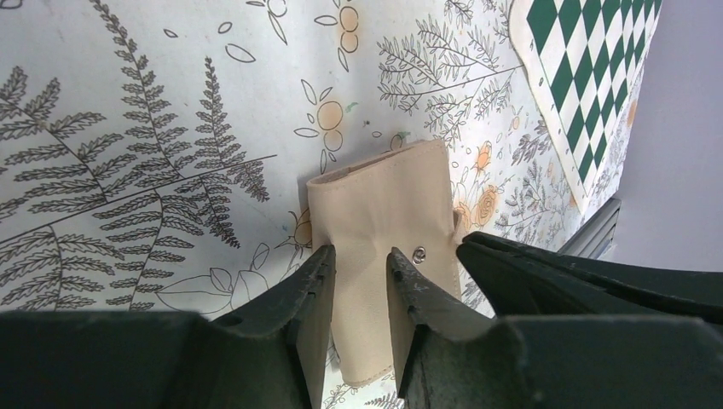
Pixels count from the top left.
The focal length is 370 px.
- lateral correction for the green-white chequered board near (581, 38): right
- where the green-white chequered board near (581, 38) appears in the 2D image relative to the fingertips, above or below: above
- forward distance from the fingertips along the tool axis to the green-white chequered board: 22.9 cm
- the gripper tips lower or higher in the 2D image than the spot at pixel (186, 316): higher
